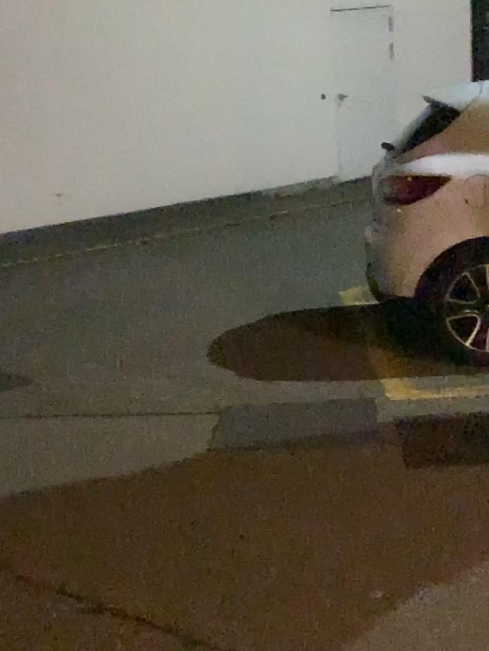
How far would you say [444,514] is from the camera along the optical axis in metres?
3.78

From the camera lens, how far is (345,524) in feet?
12.3

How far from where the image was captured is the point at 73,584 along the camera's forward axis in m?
3.50

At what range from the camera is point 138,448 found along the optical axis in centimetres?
463

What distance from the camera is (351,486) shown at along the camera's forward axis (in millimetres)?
4087

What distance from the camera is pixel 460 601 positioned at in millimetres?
3179
